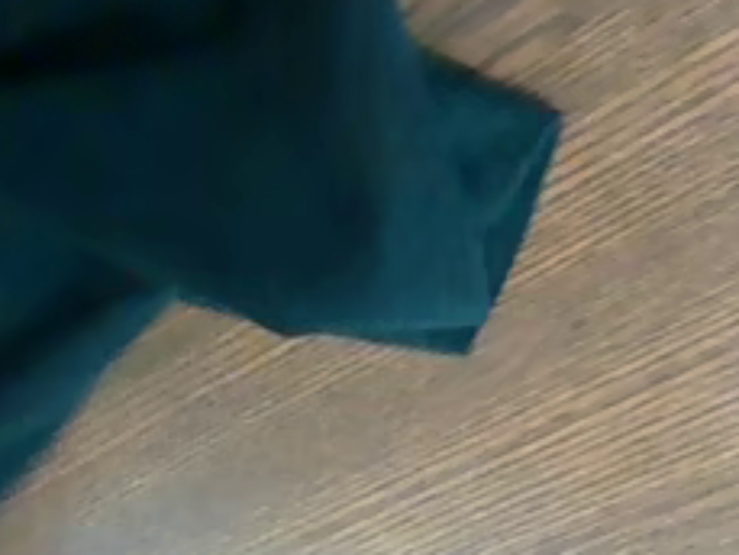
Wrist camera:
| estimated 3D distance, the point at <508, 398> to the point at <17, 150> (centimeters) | 12.8 |
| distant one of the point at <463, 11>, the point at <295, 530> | point at <295, 530> |
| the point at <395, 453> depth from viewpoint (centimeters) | 24.8 |
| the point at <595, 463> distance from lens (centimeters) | 23.1 |
